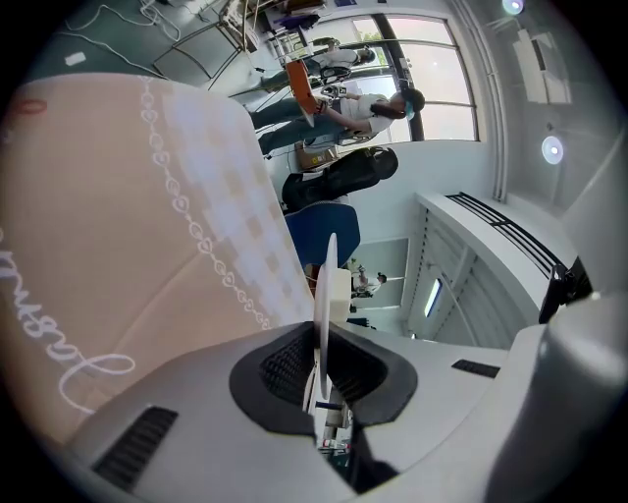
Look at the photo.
| the surface at [277, 226] observed depth | 0.27 meters |
| the surface at [374, 317] depth | 5.28 meters |
| farther of the surface at [411, 314] and the surface at [268, 206] | The surface at [411, 314] |
| the surface at [383, 229] observed depth | 3.52 meters |
| the surface at [428, 312] distance from viewpoint | 2.58 meters |
